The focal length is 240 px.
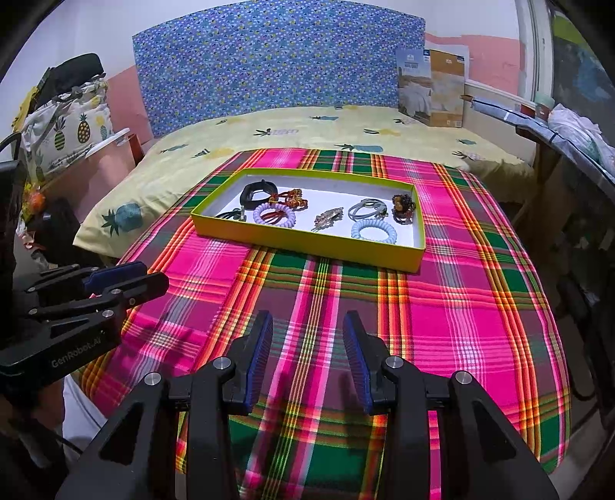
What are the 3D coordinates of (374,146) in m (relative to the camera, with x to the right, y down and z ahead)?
(0.243, -0.398, 0.752)

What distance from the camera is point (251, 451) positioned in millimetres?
117

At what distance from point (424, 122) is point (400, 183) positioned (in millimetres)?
1262

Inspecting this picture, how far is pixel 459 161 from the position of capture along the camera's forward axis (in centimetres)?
67.8

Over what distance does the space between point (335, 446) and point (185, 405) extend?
4.37 inches

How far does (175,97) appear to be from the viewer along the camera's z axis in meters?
1.064

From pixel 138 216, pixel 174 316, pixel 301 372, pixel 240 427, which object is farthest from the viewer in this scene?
pixel 138 216

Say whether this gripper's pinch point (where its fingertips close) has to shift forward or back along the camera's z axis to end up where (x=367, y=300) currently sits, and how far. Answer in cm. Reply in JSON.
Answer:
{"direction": "forward", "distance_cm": 8.2}

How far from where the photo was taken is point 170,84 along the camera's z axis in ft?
3.247

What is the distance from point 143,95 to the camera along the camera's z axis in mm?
972

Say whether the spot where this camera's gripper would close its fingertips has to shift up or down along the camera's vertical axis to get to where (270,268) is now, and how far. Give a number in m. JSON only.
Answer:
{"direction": "up", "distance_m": 0.026}

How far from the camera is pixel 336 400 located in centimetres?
14.5

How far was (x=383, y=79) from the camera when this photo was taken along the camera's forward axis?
48.01 inches

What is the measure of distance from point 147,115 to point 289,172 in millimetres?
1476

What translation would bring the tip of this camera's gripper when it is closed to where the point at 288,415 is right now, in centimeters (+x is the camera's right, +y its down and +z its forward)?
(-1.3, 7.3, 0.8)

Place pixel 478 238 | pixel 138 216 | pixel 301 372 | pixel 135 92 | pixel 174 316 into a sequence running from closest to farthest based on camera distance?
pixel 301 372 < pixel 174 316 < pixel 478 238 < pixel 138 216 < pixel 135 92

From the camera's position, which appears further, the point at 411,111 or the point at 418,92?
the point at 411,111

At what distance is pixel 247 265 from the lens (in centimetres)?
24.9

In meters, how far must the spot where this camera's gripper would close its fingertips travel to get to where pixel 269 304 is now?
0.090

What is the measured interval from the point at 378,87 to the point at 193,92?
121.7 centimetres

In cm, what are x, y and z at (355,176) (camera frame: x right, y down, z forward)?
(7.3, -12.0, 32.9)

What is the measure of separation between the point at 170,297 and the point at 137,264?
0.069m

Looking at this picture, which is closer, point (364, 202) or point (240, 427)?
point (240, 427)

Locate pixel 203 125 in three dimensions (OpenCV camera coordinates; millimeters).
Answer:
(-602, -781, 1147)

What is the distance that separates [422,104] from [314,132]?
81.0 centimetres

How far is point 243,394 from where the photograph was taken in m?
0.067
